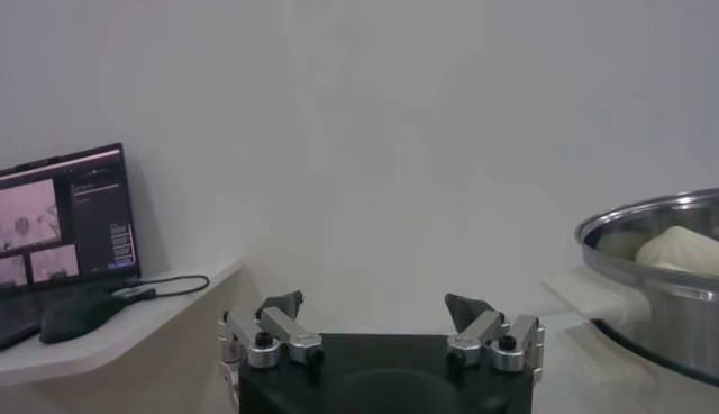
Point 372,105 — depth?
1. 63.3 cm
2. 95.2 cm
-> 1.
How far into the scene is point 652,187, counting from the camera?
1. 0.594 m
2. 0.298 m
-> 1.
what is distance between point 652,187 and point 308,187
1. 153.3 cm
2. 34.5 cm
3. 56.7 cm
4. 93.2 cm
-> 3.
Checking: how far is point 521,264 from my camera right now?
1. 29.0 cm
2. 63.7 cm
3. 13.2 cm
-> 2.
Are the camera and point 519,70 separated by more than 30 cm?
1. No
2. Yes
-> 2.
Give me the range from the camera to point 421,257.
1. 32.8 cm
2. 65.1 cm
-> 2.
